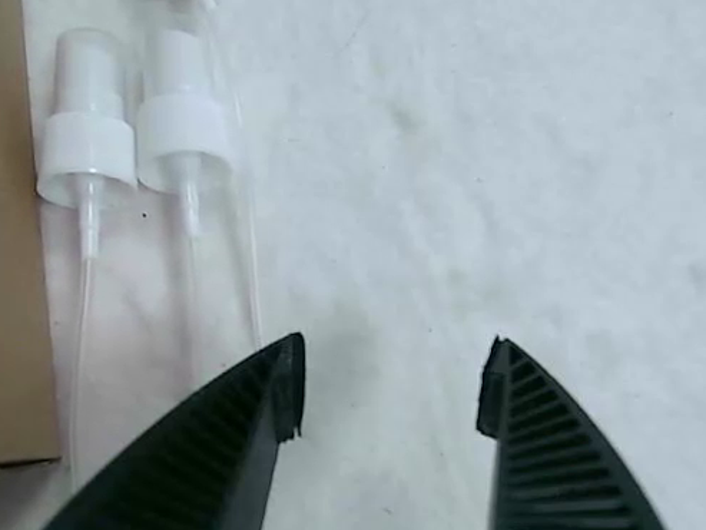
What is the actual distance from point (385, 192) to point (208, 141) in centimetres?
4.9

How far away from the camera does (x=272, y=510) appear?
0.158 meters

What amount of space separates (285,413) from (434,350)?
0.174 ft

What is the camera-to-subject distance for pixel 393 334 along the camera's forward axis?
0.557ft

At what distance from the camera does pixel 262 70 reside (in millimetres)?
189

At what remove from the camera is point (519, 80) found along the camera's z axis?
19.1 centimetres

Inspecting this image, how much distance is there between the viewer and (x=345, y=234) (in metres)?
0.177

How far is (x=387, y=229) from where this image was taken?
0.177 metres

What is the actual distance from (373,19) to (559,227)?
0.269 feet

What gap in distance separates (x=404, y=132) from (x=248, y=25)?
57 mm

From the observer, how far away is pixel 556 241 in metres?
0.177

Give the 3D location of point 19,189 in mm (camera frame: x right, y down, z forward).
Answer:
(-84, -19, 163)

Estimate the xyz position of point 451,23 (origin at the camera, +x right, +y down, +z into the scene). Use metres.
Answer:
(0.029, -0.071, 0.196)

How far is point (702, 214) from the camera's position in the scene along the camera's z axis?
0.181 m

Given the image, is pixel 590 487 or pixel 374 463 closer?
pixel 590 487

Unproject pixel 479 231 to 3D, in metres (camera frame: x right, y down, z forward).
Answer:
(0.035, -0.009, 0.178)

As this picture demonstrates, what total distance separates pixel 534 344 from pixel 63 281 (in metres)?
0.126

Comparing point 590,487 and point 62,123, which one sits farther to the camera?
point 62,123

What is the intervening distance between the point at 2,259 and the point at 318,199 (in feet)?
0.259

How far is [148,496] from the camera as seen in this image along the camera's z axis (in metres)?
0.090
